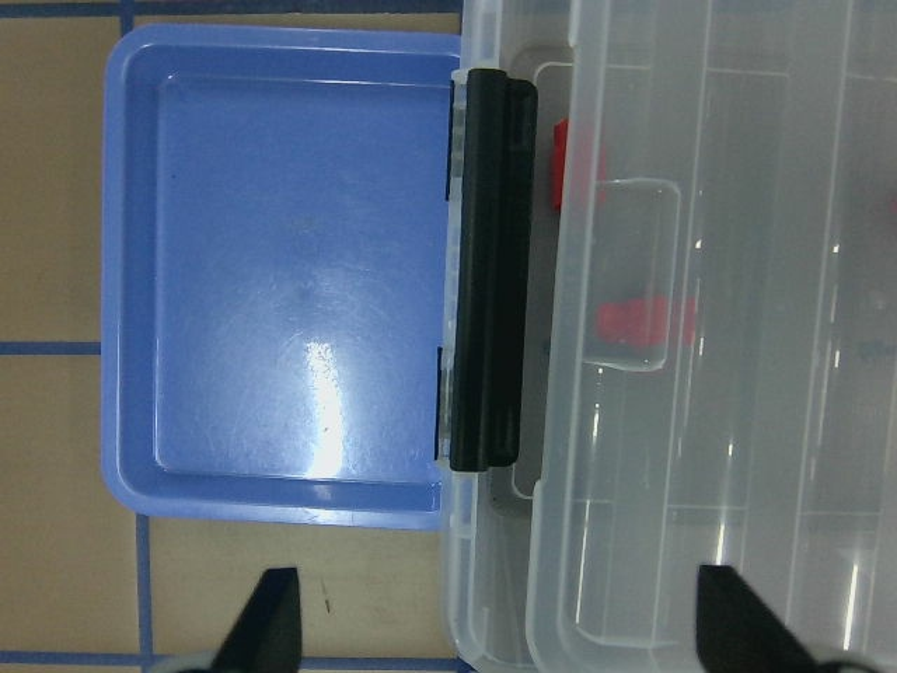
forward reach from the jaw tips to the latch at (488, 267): 137 millimeters.
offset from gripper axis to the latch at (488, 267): Right by 4 millimeters, up by 76 millimeters.
